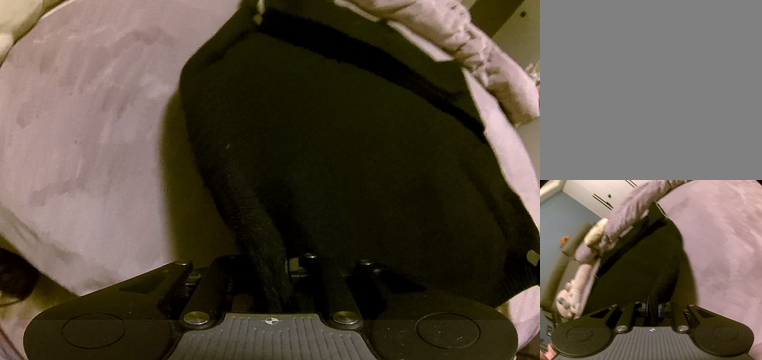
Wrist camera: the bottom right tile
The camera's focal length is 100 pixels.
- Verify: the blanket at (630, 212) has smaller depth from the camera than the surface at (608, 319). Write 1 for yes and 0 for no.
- 0
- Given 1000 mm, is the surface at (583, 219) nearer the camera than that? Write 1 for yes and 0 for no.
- 0
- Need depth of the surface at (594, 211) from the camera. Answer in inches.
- The depth is 78.0 in.
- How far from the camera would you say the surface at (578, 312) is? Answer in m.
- It's about 0.614 m away.
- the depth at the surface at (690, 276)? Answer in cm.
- Maybe 17.9 cm.
